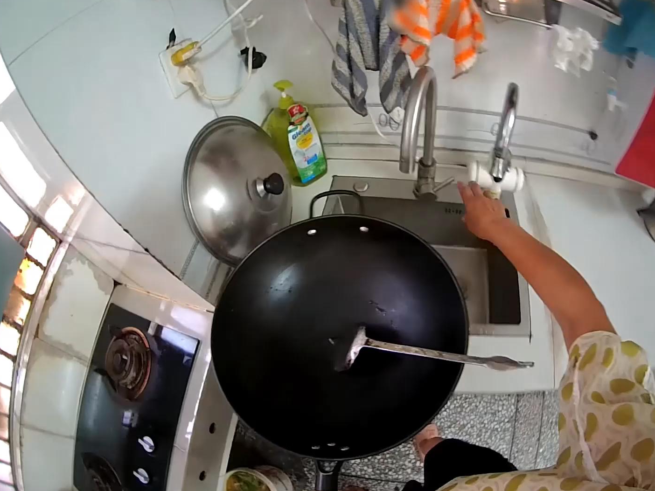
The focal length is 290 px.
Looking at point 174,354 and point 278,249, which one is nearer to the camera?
point 278,249

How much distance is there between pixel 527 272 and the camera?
0.323 metres

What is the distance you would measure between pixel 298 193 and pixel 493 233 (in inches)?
20.56

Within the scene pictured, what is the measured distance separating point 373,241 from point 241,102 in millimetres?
443

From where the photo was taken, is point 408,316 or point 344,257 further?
point 344,257

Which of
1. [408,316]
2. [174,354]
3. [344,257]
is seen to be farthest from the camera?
[174,354]

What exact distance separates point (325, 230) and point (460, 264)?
0.513m

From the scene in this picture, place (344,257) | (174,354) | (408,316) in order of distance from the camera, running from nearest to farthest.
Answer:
(408,316) → (344,257) → (174,354)

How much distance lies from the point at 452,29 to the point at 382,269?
1.361 ft

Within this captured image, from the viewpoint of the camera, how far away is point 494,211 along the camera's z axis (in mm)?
420

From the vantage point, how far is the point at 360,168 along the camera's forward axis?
79.4 centimetres

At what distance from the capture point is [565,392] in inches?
6.89

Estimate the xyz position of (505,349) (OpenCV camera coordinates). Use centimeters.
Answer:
(34.6, 21.1, 46.0)

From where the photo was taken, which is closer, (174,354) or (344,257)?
(344,257)

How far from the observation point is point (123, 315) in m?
1.042

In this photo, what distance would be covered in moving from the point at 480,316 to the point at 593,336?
0.588 m

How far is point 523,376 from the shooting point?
42.2 centimetres

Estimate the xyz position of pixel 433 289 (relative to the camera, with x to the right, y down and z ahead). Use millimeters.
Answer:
(151, 65, 390)

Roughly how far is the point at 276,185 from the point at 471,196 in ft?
1.203

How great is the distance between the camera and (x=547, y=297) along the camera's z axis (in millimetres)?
284

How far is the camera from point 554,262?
29.2cm

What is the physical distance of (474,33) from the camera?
298mm

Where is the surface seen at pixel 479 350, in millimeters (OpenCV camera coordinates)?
(293, 210, 480)
